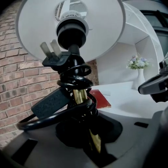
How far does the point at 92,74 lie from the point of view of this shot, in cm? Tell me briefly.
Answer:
81.0 cm.
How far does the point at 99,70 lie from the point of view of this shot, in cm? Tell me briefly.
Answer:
91.0 cm.
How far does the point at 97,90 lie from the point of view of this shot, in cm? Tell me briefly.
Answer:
38.8 cm.
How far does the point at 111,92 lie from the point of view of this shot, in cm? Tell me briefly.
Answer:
39.7 cm.
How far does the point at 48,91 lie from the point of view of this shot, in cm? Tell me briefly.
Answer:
35.3 cm.
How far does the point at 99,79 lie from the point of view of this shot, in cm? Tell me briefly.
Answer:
94.8 cm.
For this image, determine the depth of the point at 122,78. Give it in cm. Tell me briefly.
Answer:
68.2 cm from the camera.
